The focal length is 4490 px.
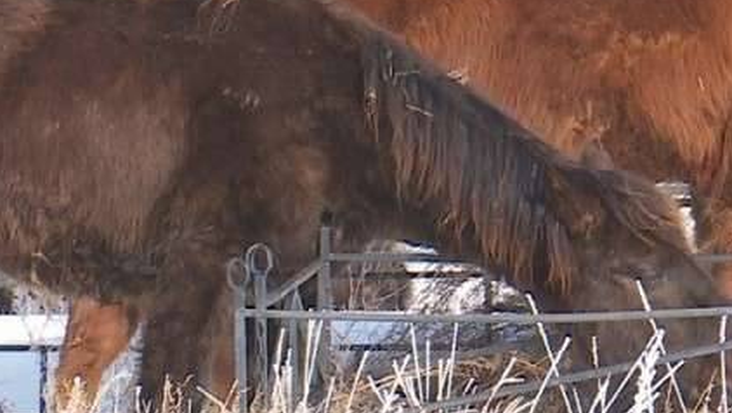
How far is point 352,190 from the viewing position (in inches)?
480

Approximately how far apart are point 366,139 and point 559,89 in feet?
12.9

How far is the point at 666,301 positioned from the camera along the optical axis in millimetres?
11368

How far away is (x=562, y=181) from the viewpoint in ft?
38.3

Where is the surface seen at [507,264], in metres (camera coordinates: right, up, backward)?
(0.38, -0.15, -11.94)

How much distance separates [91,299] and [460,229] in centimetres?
130

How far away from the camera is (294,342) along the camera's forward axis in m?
11.7

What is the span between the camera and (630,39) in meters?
16.0

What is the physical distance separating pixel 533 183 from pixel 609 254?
1.23ft

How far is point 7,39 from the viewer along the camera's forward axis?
41.1 feet

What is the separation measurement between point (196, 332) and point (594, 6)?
4568mm

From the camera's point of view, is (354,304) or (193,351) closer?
(193,351)

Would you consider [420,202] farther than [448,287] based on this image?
No

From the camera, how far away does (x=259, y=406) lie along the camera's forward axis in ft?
35.3

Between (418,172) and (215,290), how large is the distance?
25.5 inches

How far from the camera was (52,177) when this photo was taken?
12270mm

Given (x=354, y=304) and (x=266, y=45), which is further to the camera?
(x=354, y=304)

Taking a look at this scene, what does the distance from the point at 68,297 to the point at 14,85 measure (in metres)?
0.69

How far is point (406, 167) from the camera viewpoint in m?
12.0

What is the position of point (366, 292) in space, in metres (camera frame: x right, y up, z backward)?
(0.00, -0.35, -18.08)

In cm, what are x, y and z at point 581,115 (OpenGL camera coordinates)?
(77, 32, -1600)
